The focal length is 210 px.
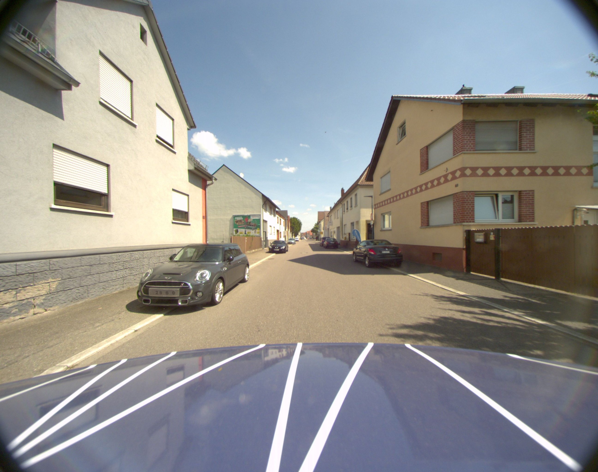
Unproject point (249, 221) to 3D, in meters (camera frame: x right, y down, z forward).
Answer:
(-6.63, -2.15, 27.39)

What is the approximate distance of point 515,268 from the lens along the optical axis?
20.7 feet

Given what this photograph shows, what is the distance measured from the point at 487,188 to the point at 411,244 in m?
4.49

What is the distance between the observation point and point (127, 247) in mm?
6281

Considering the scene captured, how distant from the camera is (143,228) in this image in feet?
22.8

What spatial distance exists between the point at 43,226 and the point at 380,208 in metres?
16.9

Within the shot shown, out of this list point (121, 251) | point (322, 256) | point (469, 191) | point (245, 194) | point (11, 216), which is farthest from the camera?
point (245, 194)

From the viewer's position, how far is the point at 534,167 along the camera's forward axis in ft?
26.8

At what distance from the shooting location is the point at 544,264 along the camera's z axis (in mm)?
5531

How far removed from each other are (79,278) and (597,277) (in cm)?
1190

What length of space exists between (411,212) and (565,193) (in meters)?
5.50

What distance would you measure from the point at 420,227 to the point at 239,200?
72.9ft

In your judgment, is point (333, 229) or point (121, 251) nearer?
point (121, 251)

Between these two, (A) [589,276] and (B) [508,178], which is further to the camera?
(B) [508,178]

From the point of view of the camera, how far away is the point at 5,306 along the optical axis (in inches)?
144

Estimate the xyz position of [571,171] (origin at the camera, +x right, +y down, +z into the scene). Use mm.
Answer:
(10633, -2635, 8227)

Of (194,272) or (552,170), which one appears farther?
(552,170)

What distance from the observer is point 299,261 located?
14571mm

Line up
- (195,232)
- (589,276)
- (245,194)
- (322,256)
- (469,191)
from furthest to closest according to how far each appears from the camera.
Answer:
1. (245,194)
2. (322,256)
3. (195,232)
4. (469,191)
5. (589,276)

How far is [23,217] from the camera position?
396 centimetres

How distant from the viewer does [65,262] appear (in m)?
4.57

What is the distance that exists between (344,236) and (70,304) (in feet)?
95.0

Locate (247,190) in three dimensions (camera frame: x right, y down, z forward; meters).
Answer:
(-6.84, -6.26, 27.41)
